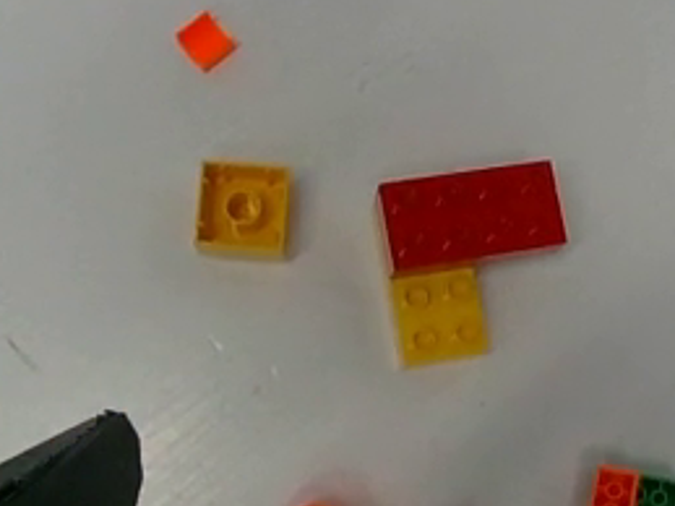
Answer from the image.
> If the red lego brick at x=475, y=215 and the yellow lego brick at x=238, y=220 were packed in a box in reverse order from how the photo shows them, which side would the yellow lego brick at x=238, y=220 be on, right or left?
right
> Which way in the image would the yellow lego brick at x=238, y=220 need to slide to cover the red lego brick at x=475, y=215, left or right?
right
